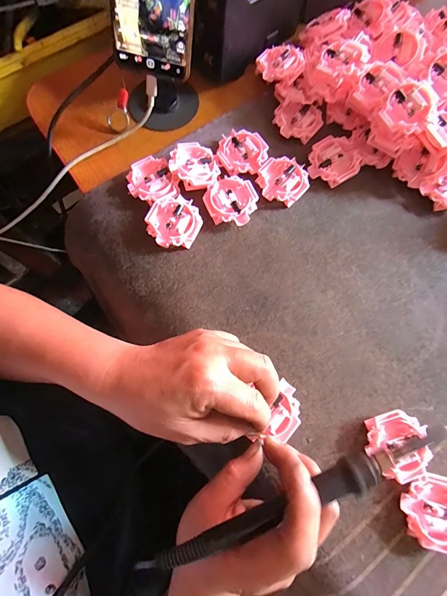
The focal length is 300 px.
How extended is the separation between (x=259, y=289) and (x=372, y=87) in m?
0.242

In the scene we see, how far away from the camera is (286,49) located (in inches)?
13.66

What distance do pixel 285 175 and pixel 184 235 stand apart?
4.97 inches

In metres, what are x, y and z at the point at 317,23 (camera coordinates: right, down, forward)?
(0.113, -0.328, 0.356)

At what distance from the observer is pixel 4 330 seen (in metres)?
0.249

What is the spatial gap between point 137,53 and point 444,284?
38.2 cm

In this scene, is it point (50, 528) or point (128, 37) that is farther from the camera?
point (128, 37)

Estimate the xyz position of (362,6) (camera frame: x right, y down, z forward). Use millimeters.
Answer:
(170, -357, 366)

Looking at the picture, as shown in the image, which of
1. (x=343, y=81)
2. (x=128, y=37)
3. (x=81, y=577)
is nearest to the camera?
(x=81, y=577)

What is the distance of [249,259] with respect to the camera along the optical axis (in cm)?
30.3

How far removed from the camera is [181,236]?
290mm

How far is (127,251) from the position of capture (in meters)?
0.303

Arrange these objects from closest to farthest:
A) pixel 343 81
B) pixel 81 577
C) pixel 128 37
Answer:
pixel 81 577
pixel 128 37
pixel 343 81

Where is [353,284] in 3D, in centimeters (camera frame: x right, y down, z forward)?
(13.0, -1.3, 29.8)

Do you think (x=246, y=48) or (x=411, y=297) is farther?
(x=246, y=48)

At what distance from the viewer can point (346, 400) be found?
0.270 m

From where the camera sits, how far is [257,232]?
0.311 meters

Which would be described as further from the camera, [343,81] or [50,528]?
[343,81]

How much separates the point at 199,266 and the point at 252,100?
0.225 m

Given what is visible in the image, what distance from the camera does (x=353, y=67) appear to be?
305 mm

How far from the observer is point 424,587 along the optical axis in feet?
0.770

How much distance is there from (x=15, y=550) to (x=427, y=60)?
55.8 centimetres

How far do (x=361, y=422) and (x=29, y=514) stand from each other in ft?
0.942
